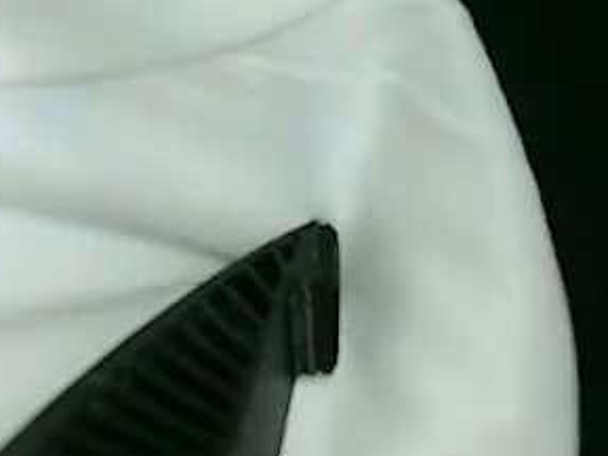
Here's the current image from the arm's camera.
Depth reading at the surface at (215,120)? Measure in centimeters. Round it. Say it as you would aloud.
Answer:
Fourteen centimetres
How much distance separates the camera from the surface at (129,415)? Measure in centimeters. Round it. Say it as you would aloud.
Answer:
Ten centimetres
Camera-to-surface at (247,240) range? Measure in centimeters. Round it. Say it as you would aloud.
Answer:
Fourteen centimetres
Tell me the distance from the viewpoint to the surface at (325,173). Measure in centimeters. Round it. Say it as you would aloud.
Answer:
Fourteen centimetres
Which is closest to the camera between the surface at (228,379) and the surface at (83,162)?
Answer:
The surface at (228,379)
What's the depth to the surface at (80,169)? Measure in centimeters. Round it. Say it as you would aloud.
Answer:
Fifteen centimetres
